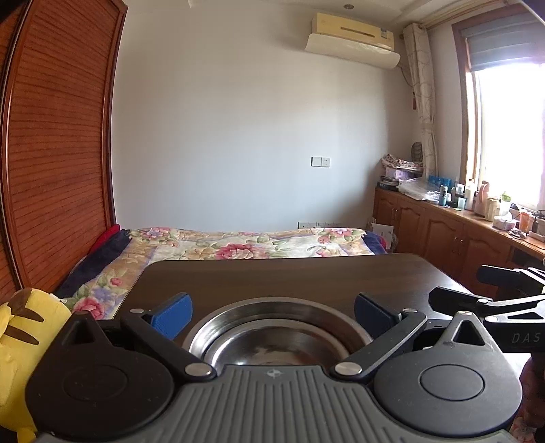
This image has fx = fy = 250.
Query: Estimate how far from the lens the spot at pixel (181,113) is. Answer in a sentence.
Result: Looking through the camera, the spot at pixel (181,113) is about 1.88 m away.
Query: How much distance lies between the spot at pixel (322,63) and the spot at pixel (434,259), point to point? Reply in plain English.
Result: Straight-line distance, the spot at pixel (322,63) to the spot at pixel (434,259): 1.92 m.
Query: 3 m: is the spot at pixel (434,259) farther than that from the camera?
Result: No
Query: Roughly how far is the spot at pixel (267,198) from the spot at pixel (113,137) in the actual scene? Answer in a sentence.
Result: The segment joining the spot at pixel (267,198) and the spot at pixel (113,137) has a length of 1.56 m.
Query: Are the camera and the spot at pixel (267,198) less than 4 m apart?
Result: Yes
